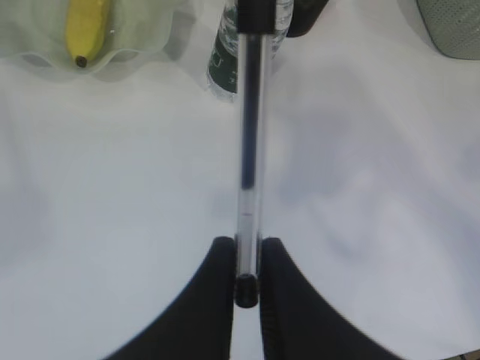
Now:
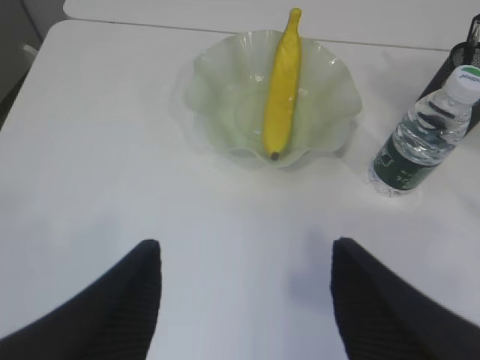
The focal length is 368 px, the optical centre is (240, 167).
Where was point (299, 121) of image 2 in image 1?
[122, 17]
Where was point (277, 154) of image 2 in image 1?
[84, 60]
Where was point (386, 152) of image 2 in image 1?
[215, 50]
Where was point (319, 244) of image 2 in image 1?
[151, 164]
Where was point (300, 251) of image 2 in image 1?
[128, 175]
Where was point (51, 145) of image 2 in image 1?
out of view
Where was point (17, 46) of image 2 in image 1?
out of view
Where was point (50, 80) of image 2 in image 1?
out of view
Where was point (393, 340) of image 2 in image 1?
on the gripper
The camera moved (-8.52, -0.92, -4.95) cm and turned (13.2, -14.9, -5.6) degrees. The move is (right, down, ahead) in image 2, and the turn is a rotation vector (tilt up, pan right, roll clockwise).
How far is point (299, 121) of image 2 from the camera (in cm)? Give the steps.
In image 1: (122, 17)
Lens distortion: small
Without the rotation = (122, 17) rotated by (-13.2, 14.9, 5.6) degrees = (235, 108)
Disparity in x = 235 − 299 = -64 px
Pixels from centre = 235 − 240 = -5 px
Depth = (focal length × move right − pixels from centre × move ahead) ÷ disparity = (368 × (-8.52) − (-5) × (-4.95)) ÷ (-64) = (-3135.36 − 24.75) ÷ (-64) = -3160.11 ÷ (-64) = 49.4 cm
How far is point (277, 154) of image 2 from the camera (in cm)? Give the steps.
In image 1: (84, 60)
Lens distortion: small
Without the rotation = (84, 60) rotated by (-13.2, 14.9, 5.6) degrees = (198, 143)
Disparity in x = 198 − 277 = -79 px
Pixels from centre = 198 − 240 = -42 px
Depth = (focal length × move right − pixels from centre × move ahead) ÷ disparity = (368 × (-8.52) − (-42) × (-4.95)) ÷ (-79) = (-3135.36 − 207.9) ÷ (-79) = -3343.26 ÷ (-79) = 42.3 cm
